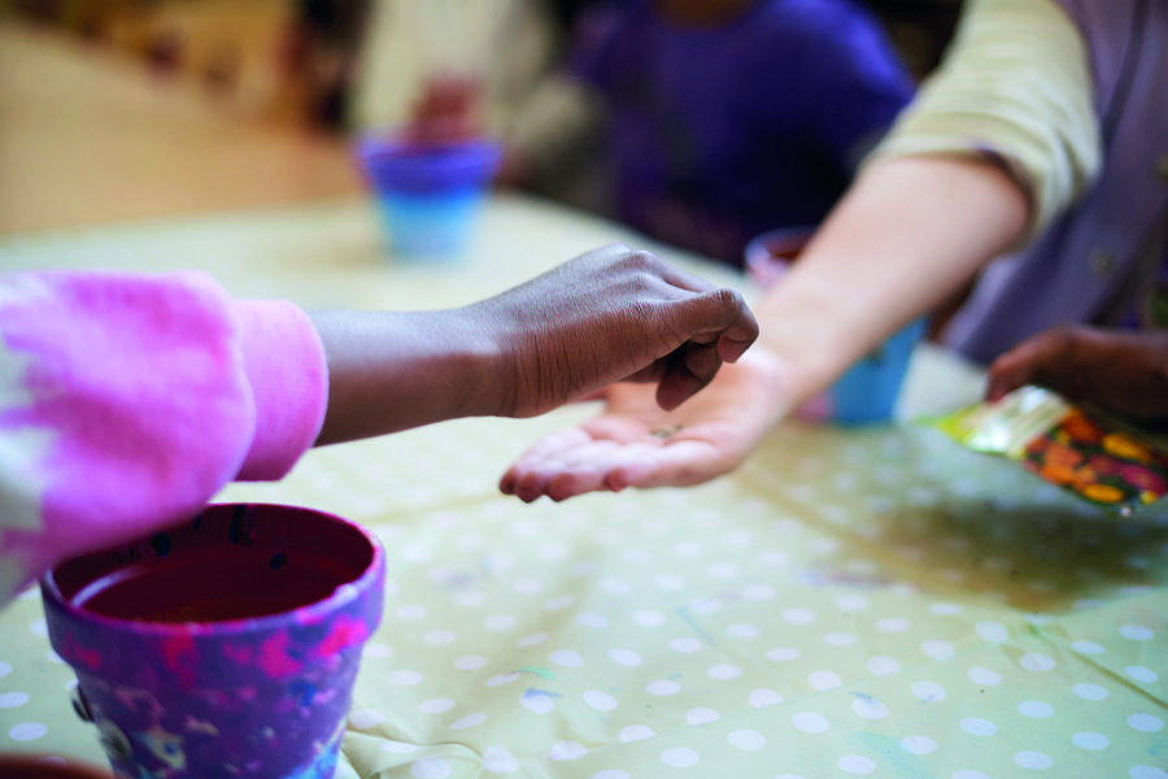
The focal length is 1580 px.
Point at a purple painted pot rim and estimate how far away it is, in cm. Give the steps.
Location: (235, 625)
Edge pixels: (46, 604), (383, 568)
Size in pixels = √((383 - 46)² + (604 - 568)²) = 339 px
Real size ≈ 11.5 cm
Depth = focal length · real size / size in pixels = 1580 · 11.5 / 339 = 53.6 cm
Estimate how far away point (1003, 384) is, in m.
0.787
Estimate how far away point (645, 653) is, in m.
0.668
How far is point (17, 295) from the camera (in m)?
0.536
